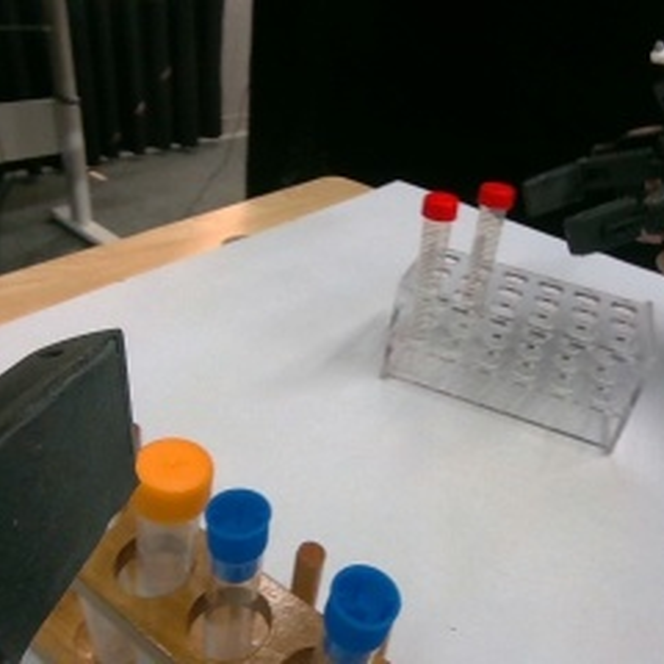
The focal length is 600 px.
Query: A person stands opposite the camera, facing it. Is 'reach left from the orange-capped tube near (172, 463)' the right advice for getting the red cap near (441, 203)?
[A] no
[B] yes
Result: B
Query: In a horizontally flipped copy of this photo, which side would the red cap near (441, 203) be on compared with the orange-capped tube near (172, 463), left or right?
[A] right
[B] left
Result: B
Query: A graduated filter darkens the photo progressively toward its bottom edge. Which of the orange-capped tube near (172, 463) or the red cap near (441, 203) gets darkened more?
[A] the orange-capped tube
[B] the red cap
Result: A
